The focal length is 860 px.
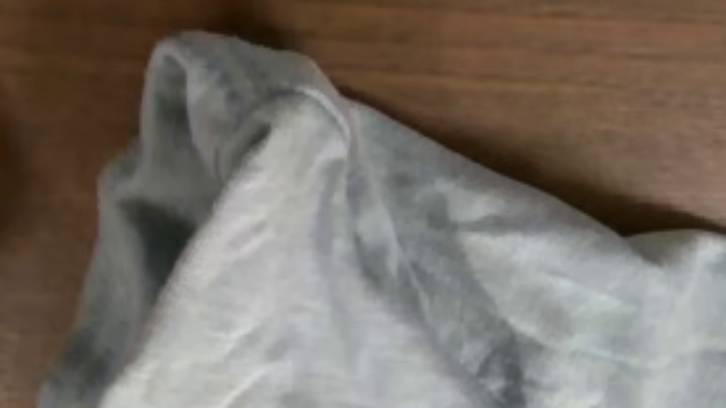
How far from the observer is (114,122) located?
16.5cm

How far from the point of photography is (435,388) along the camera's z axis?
16.4 centimetres

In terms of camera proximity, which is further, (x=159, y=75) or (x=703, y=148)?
(x=703, y=148)

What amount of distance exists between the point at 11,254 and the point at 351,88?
2.95 inches

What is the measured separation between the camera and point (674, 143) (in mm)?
176

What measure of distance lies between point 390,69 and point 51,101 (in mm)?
64

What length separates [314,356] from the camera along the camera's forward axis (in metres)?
0.156

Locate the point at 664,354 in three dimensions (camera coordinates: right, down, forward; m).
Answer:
(0.064, 0.032, 0.178)

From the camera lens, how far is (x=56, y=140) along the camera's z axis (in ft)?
0.542

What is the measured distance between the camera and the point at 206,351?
0.148m

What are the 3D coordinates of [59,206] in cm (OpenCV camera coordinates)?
(-5.9, 0.1, 16.9)

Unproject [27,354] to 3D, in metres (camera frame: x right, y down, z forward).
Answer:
(-0.070, 0.032, 0.178)

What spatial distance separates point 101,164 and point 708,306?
12.9cm

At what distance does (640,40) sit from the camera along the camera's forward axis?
0.169 metres

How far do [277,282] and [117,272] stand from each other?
0.107 ft

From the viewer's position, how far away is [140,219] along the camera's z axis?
0.154m

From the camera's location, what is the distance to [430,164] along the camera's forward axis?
0.167 meters

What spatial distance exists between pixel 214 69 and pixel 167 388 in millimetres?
55

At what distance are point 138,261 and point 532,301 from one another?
7.7 cm

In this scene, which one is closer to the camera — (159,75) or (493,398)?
(159,75)

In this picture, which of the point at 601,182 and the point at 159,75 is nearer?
the point at 159,75
